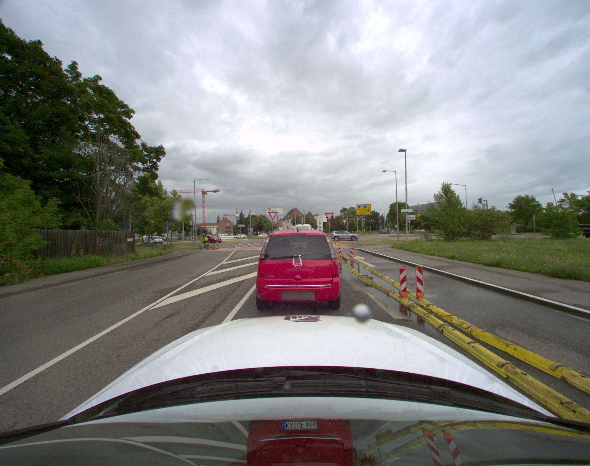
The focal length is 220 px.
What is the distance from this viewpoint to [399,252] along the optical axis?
14684mm

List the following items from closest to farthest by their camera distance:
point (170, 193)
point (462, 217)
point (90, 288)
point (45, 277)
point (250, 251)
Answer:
point (90, 288) < point (45, 277) < point (250, 251) < point (462, 217) < point (170, 193)

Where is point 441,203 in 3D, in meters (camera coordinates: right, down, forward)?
(14.64, -2.87, 22.67)

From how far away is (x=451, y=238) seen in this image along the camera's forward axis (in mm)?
21639

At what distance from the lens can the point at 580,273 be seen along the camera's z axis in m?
5.94

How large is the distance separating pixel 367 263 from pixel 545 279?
5.94 meters

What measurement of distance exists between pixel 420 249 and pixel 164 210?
36.0 metres

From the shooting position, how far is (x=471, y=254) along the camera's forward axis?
32.5 ft

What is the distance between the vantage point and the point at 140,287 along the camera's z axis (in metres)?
6.93

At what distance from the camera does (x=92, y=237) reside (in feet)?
41.8

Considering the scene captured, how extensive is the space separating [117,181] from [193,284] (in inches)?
530

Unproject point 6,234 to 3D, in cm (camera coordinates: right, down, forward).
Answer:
(-1081, 11, 815)

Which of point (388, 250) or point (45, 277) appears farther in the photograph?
point (388, 250)

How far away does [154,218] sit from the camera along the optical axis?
1318 inches

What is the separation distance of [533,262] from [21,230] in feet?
64.7

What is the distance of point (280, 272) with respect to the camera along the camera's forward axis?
4025 mm

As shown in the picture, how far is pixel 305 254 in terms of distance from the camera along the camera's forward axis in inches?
158

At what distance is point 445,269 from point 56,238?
17362 millimetres

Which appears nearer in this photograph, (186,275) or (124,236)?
(186,275)

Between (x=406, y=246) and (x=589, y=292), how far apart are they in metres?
11.4

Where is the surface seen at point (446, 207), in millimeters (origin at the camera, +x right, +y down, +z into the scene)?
(14604, -2401, 21929)

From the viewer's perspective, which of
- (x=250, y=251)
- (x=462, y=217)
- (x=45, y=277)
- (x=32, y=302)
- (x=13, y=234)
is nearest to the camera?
(x=32, y=302)
